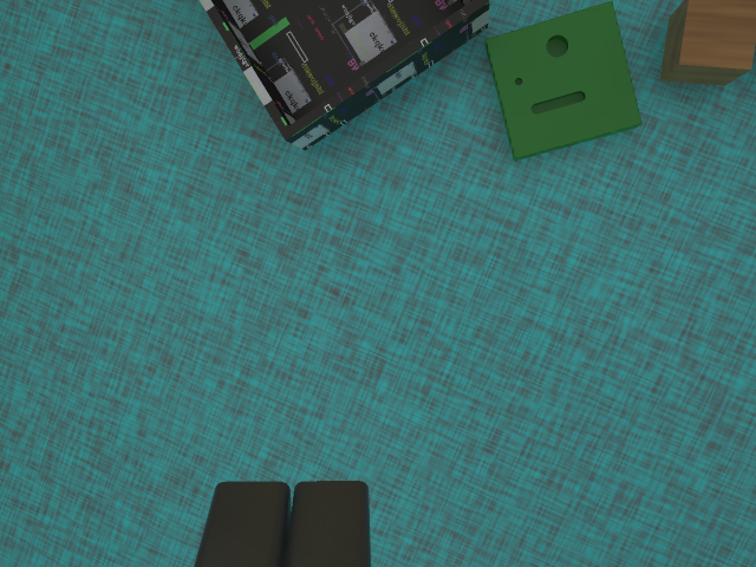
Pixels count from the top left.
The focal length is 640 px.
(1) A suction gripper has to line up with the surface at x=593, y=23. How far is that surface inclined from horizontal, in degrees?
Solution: 0
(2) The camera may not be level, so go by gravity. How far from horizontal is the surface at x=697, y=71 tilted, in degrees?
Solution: 89
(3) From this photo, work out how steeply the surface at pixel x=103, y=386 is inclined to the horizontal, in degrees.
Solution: 0
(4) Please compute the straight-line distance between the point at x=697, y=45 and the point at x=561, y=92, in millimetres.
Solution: 68
